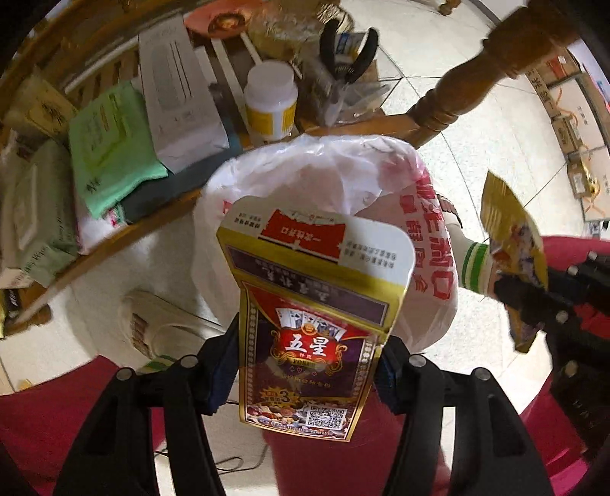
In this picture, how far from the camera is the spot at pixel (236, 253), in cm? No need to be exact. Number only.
7

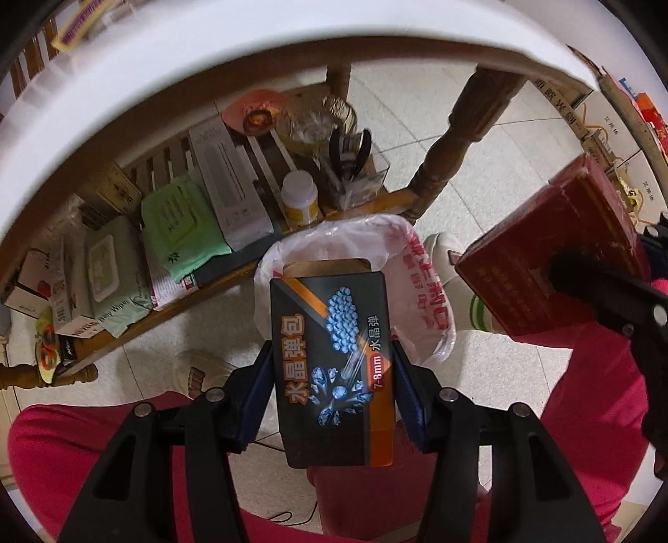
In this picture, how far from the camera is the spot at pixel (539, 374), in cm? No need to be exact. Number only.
54

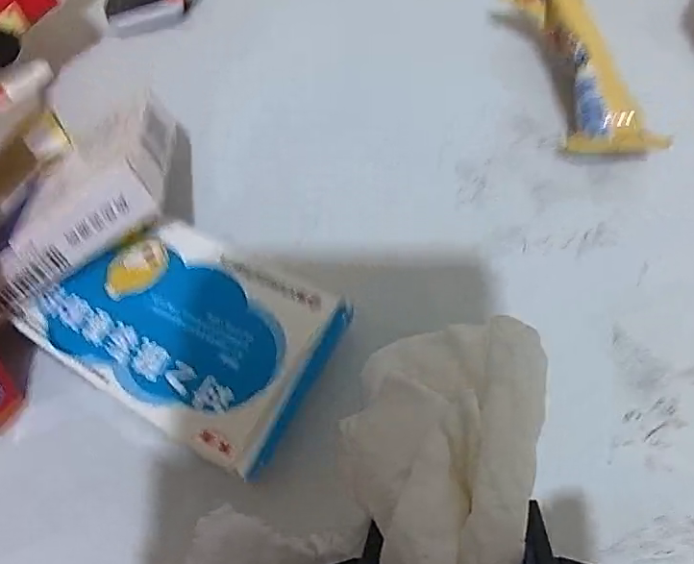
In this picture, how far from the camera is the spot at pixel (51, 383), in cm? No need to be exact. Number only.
20

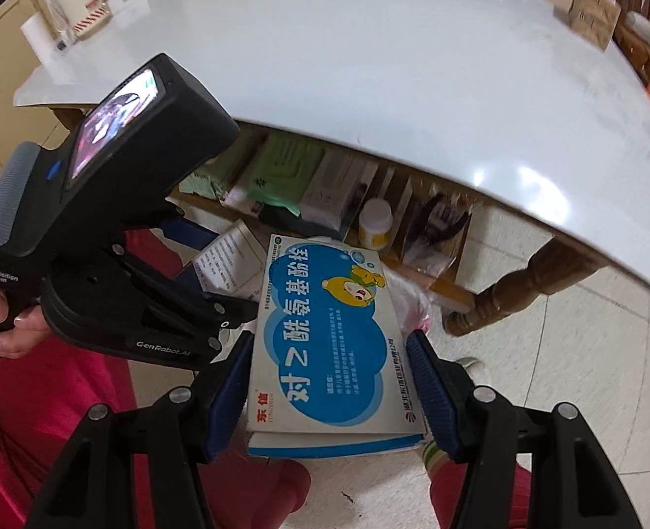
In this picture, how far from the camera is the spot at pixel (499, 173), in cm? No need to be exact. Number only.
12

